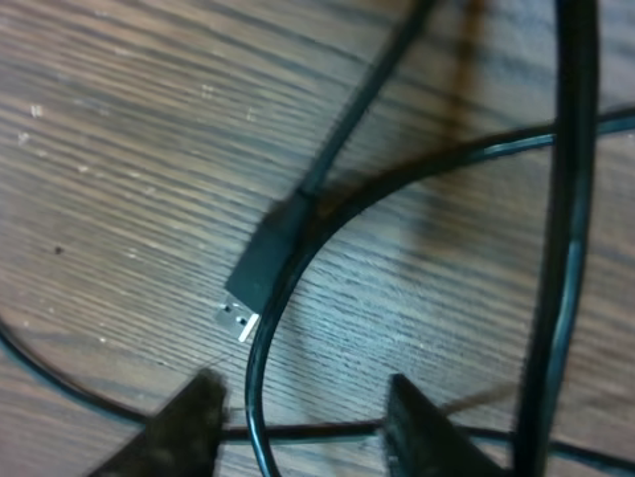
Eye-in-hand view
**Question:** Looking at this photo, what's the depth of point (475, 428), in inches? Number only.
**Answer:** 5.2

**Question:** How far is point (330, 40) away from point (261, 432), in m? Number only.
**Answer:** 0.121

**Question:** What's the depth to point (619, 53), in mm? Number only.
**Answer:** 85

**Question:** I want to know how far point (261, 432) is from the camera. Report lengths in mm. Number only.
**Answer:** 142

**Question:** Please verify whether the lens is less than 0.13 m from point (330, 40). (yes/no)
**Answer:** yes

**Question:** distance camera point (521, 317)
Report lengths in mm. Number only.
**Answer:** 114

